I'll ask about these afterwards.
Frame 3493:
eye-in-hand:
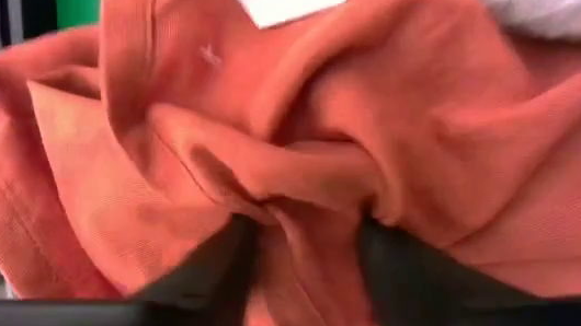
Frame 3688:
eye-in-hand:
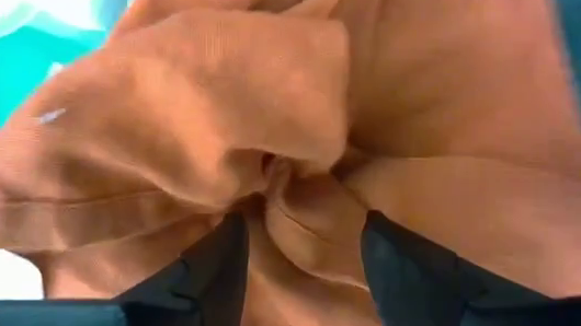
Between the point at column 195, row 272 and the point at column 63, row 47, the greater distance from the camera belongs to the point at column 63, row 47.
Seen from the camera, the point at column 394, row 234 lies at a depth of 3.5 in.
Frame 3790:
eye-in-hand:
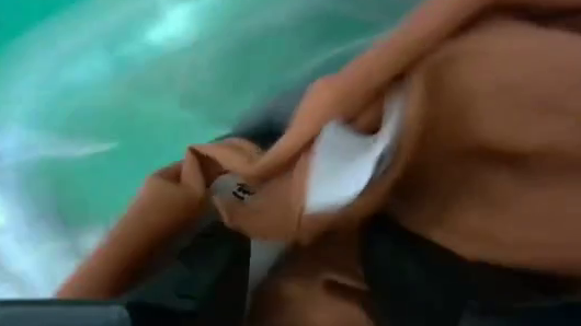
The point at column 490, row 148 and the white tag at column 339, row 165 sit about 1.6 in from each other.
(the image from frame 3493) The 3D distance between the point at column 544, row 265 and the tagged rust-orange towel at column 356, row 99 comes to 2.7 in.
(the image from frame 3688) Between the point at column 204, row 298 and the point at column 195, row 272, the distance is 0.3 in.
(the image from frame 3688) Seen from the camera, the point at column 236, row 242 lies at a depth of 3.3 in.
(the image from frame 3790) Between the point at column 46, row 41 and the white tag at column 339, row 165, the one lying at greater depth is the point at column 46, row 41.
